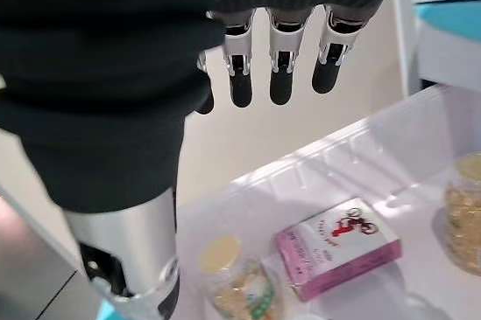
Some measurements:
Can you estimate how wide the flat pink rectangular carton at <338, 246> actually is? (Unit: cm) 7.6
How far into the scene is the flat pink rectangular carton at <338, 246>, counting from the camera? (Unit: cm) 26.6
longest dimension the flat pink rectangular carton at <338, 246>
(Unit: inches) 4.3
